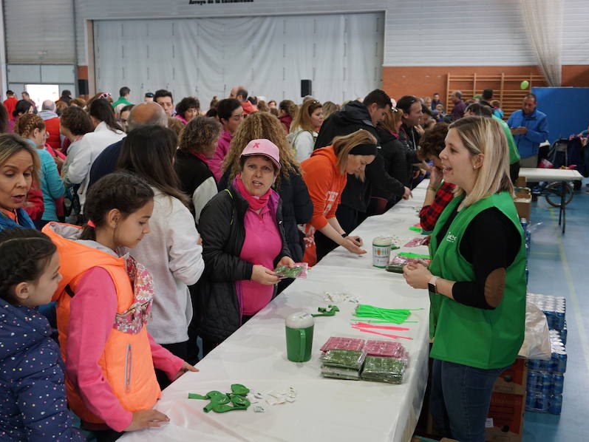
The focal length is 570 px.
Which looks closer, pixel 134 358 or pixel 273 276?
pixel 134 358

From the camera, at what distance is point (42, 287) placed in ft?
4.50

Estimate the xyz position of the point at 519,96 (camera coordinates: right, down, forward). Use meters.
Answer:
(5.85, -3.24, 14.96)

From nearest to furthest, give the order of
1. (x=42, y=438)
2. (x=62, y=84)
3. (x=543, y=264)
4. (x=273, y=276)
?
(x=42, y=438), (x=273, y=276), (x=543, y=264), (x=62, y=84)

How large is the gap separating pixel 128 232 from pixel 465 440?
140cm

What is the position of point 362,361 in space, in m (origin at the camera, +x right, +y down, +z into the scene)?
(0.23, 0.48, 1.94)

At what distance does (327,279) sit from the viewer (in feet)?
9.71

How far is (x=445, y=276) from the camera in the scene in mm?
2003

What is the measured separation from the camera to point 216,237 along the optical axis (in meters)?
2.52

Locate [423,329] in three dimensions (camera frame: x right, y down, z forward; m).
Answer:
(0.53, 0.44, 2.35)

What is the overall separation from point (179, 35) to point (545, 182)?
38.5 feet

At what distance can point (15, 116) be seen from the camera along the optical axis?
23.5 ft

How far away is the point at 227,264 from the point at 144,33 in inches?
650

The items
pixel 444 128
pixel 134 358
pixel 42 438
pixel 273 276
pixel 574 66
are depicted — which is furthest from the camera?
pixel 574 66

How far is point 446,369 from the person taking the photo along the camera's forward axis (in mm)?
2029

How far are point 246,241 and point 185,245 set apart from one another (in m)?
0.43

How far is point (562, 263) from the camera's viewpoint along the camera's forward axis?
6.20 meters

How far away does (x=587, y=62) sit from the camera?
14.5 meters

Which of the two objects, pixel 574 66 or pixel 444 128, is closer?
pixel 444 128

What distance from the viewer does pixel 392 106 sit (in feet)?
17.9

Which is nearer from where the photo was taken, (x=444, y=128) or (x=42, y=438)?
(x=42, y=438)

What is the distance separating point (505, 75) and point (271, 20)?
6.60 m

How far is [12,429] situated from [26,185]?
34.6 inches
